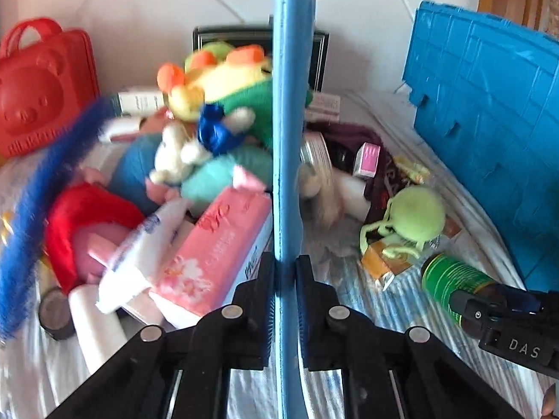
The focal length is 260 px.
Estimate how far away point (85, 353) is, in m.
0.14
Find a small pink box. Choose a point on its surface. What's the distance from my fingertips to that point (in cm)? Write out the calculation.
Where the fingertips would meet: at (281, 262), depth ≈ 13.1 cm
Small pink box: at (367, 155), depth ≈ 25.2 cm
Ahead = object depth − fingertip depth = 25.2 − 13.1 = 12.1 cm
Right of the fingertips ≈ 8.6 cm
Down from the fingertips ≈ -7.4 cm
Distance = √(ahead² + right² + down²) = √(12.1² + 8.6² + (-7.4)²) = 16.6 cm
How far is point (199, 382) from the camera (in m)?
0.05
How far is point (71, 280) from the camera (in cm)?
17.0
